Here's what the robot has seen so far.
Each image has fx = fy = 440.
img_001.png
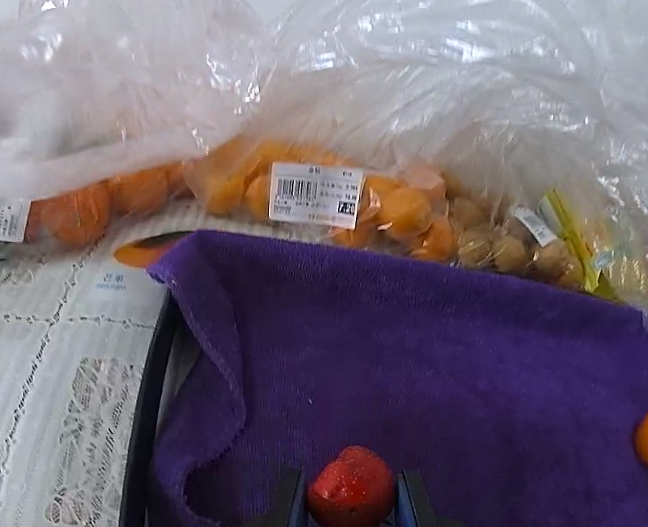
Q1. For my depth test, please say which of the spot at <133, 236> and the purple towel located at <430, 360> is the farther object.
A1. the spot at <133, 236>

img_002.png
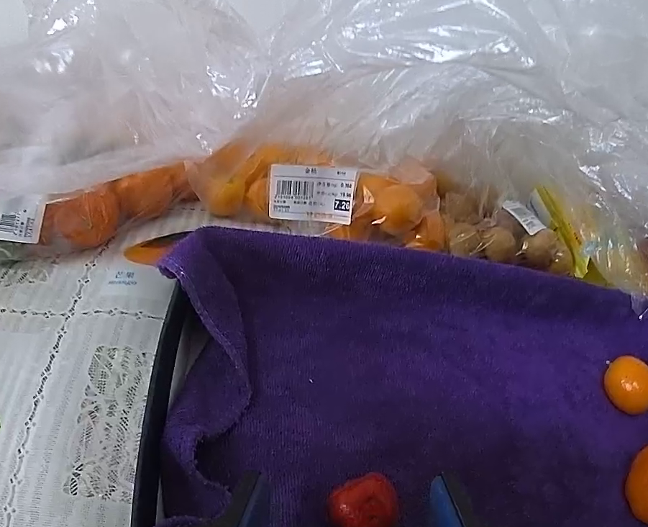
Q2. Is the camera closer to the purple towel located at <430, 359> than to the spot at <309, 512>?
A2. no

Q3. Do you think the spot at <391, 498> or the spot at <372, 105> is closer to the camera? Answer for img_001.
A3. the spot at <391, 498>

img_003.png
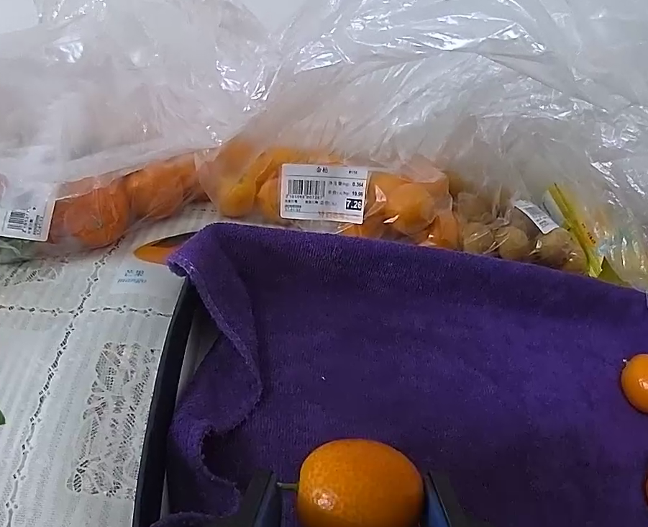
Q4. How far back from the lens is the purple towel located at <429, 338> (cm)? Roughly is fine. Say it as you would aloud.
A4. twenty-two centimetres

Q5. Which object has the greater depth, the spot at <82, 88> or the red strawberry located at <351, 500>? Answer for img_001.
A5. the spot at <82, 88>

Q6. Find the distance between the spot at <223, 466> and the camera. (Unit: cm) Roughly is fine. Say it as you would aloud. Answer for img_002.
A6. fifteen centimetres

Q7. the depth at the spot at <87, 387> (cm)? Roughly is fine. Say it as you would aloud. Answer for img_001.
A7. sixteen centimetres

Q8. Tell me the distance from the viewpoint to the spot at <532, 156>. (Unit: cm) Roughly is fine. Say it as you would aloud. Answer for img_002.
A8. twenty-six centimetres

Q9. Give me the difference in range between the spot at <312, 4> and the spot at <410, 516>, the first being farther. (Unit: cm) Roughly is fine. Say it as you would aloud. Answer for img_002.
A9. four centimetres

